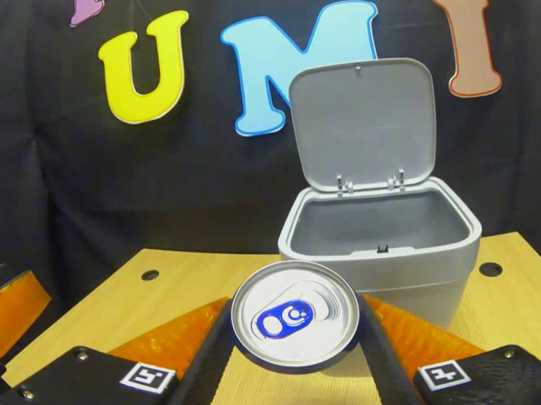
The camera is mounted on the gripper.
Who is nearer to the camera, the point at (472, 323) or the point at (155, 26)? The point at (472, 323).
Locate a pop can with one point. Answer 'unknown' if you can't see it. (294, 315)
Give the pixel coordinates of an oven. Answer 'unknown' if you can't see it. unknown
quick q: the point at (457, 269) under 9 cm from the cam? No.
